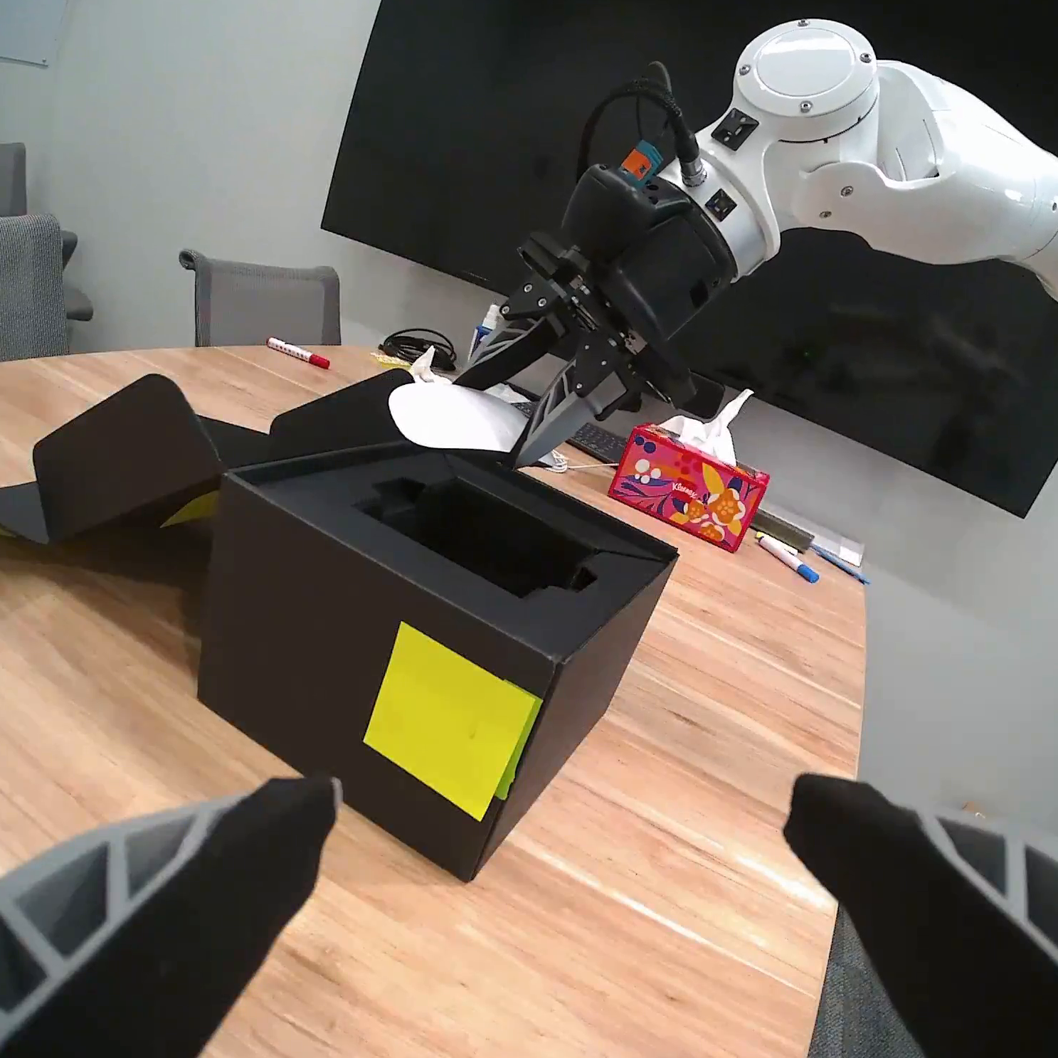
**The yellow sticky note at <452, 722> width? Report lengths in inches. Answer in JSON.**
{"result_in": 3.3}

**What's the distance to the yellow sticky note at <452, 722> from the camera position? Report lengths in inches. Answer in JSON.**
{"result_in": 13.9}

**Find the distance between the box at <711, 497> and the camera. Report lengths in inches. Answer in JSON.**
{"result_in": 42.4}

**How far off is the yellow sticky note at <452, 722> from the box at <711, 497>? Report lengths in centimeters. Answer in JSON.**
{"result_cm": 81.1}

